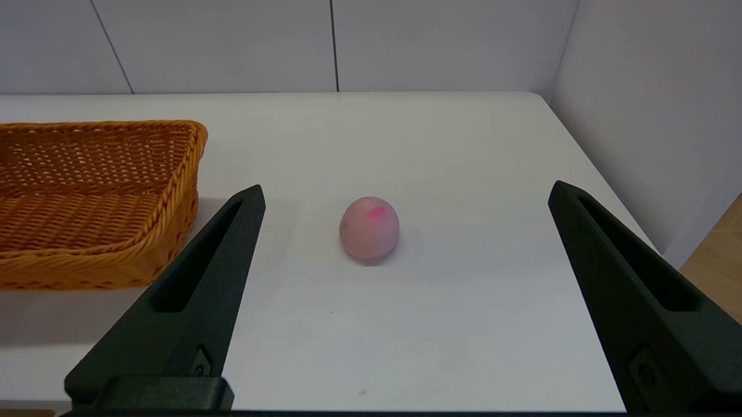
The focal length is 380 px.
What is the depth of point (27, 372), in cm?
28.1
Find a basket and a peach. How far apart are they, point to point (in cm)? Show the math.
Basket: at (98, 203), depth ~ 42.7 cm
Peach: at (369, 227), depth ~ 32.6 cm
Offset across the image ~ 31.3 cm
Depth offset = 42.7 - 32.6 = 10.1 cm
Total distance = sqrt(offset across the image**2 + depth offset**2) = sqrt(31.3**2 + 10.1**2) = 32.9 cm
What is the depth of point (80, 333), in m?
0.306
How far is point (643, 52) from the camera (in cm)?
43.1
